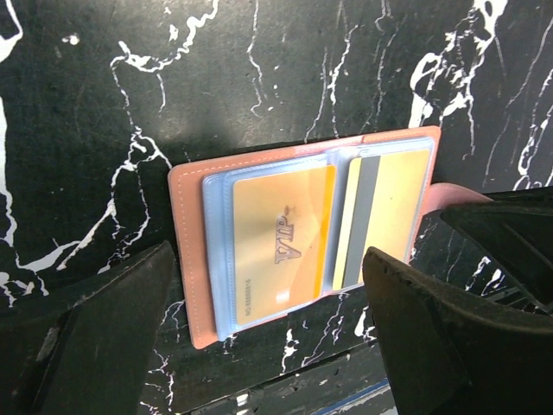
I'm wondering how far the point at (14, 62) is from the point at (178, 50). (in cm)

roughly 5.0 centimetres

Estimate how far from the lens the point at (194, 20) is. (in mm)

roughly 119 millimetres

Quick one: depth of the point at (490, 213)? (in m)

roughly 0.205 metres

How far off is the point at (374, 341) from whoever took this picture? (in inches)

roughly 11.4 inches

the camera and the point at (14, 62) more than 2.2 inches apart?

yes

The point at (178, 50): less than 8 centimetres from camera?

no

